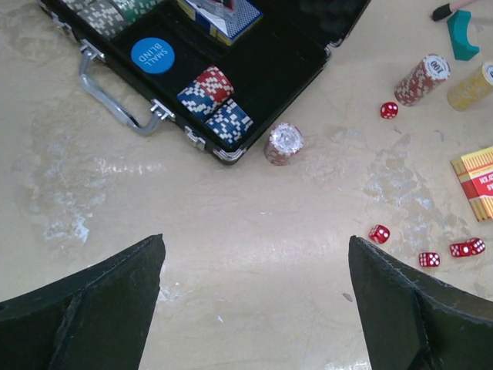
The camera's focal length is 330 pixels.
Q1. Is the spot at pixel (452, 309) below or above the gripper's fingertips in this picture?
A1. below

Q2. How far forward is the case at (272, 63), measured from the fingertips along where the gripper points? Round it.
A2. 0.33 meters

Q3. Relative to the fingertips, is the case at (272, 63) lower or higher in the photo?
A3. higher

